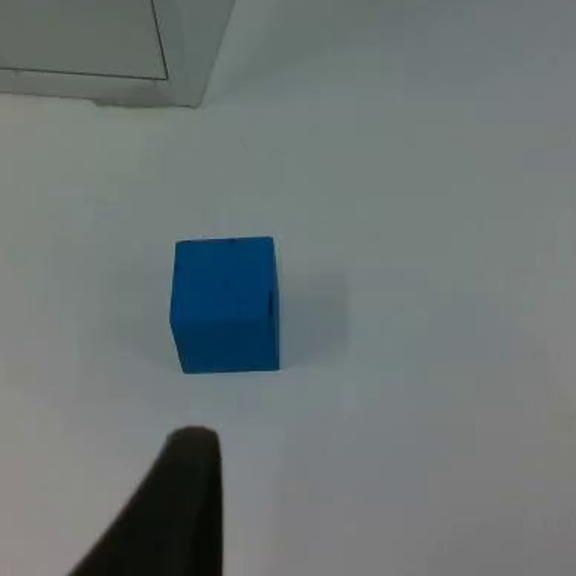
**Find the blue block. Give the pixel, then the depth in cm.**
column 227, row 303, 42cm

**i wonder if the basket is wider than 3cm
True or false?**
No basket in this image

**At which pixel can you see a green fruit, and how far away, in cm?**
No green fruit in this image

